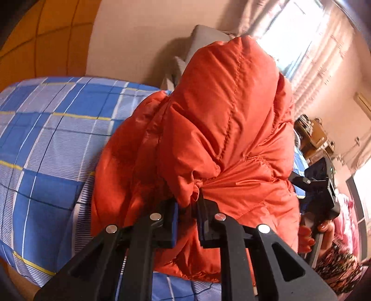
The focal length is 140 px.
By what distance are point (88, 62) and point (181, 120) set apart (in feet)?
5.58

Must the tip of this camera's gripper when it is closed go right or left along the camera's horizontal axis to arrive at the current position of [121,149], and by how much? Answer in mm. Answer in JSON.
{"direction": "left", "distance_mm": 66}

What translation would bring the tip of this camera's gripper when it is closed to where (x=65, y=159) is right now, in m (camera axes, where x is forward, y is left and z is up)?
(0.056, 0.211, 0.026)

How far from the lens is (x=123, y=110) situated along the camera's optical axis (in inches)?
12.36

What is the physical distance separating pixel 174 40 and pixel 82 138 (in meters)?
1.29

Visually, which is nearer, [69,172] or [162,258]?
[162,258]

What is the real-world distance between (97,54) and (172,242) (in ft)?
5.53

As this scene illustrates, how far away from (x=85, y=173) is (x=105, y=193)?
0.343 ft

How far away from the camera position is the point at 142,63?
1.17 metres

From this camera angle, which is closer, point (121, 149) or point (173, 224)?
point (173, 224)

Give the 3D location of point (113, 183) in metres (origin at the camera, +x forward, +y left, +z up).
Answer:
(0.131, 0.072, -0.030)

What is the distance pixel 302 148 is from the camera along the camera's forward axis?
1.52 m

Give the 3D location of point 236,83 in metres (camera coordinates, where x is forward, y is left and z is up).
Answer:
(0.107, -0.045, 0.061)

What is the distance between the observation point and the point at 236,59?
103mm

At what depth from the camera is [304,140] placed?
1493 mm

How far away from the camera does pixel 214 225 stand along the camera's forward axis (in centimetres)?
7.2

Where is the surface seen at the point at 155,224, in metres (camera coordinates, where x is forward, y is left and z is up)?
(0.070, 0.016, -0.038)

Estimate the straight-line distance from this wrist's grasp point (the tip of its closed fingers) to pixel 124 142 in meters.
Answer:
0.08

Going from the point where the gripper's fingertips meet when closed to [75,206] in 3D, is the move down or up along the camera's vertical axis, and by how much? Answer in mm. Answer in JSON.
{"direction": "down", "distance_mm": 37}

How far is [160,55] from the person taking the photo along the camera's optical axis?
3.668 ft

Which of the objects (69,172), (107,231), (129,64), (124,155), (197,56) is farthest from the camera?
(129,64)

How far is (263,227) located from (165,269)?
100 mm

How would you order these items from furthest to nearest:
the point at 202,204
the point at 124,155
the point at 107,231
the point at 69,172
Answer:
1. the point at 69,172
2. the point at 124,155
3. the point at 202,204
4. the point at 107,231

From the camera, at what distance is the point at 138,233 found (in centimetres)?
6.2

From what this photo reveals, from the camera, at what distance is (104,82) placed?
0.35m

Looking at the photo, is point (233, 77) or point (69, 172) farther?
point (69, 172)

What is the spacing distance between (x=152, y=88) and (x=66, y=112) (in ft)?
0.83
